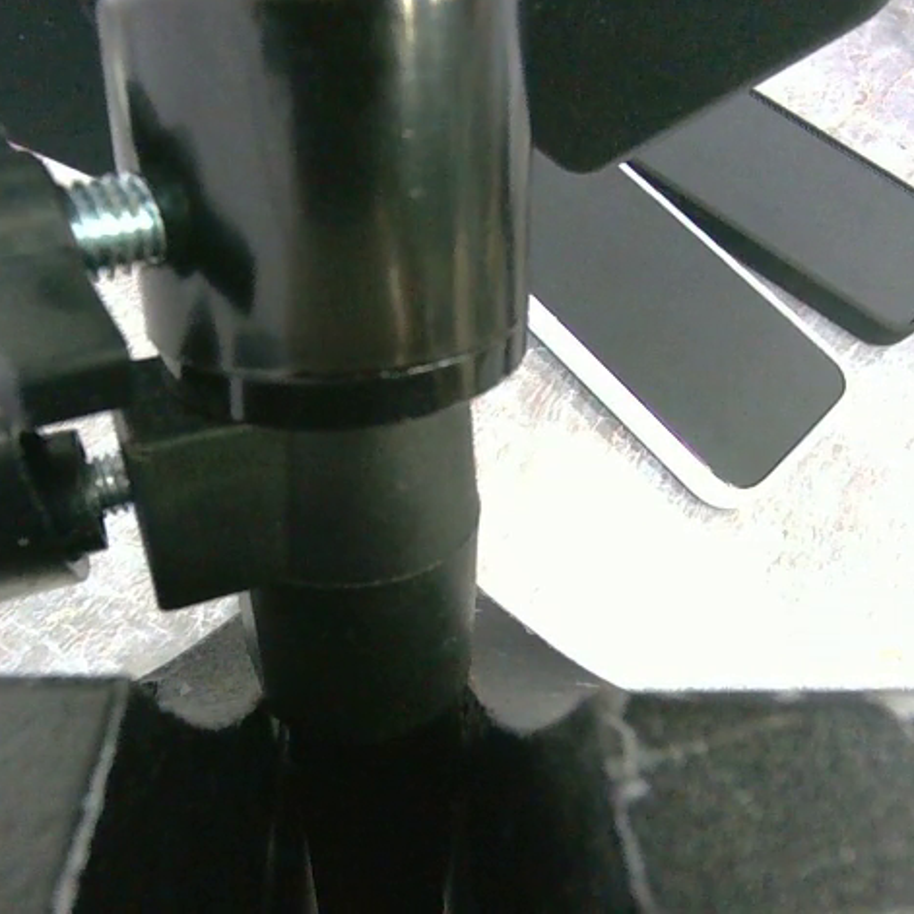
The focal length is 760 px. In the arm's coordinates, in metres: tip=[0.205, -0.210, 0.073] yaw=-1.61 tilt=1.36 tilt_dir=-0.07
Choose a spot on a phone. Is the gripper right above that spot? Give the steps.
Phone: at (649, 311)
Where the gripper would land: (377, 545)
Gap right in the image: about 0.098 m
Gap up in the image: about 0.104 m
Image right, in the arm's axes = (cos(yaw), sin(yaw)) = (cos(-1.61), sin(-1.61)) = (-0.039, -0.999)
Image up, in the arm's axes = (-sin(yaw), cos(yaw)) = (0.999, -0.039)
Move = gap right * image right + gap up * image up = 0.098 * (-0.039, -0.999) + 0.104 * (0.999, -0.039) = (0.100, -0.102) m
Goal = tip + move = (0.205, -0.210) + (0.100, -0.102) = (0.305, -0.312) m
Distance to move = sqrt(0.100^2 + (-0.102)^2) = 0.143 m
Lined up (within 0.02 m)? 0.143 >= 0.02, so no
